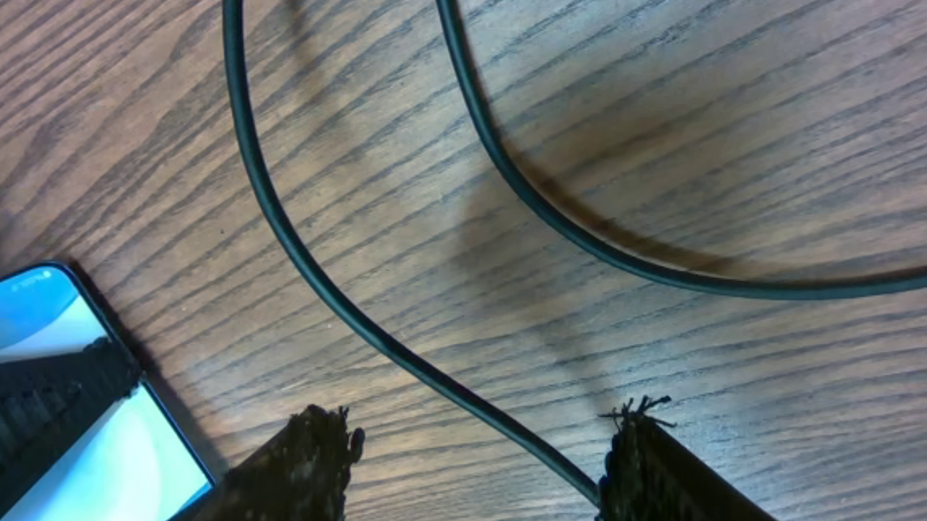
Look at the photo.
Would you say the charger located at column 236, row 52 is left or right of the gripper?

Should be left.

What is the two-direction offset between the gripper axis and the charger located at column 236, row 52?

It's 2.6 inches to the left and 2.3 inches up in the gripper's frame.

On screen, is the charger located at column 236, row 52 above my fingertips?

Yes.

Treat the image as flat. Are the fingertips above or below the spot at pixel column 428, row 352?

In the image, the fingertips are below the spot at pixel column 428, row 352.

